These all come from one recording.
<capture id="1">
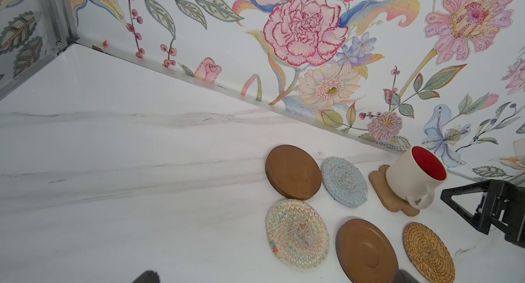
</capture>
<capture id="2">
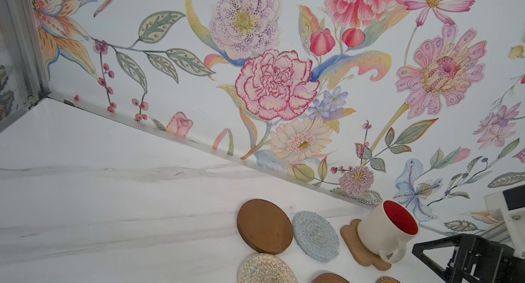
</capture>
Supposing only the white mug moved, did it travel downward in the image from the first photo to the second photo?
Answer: yes
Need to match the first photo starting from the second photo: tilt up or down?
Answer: down
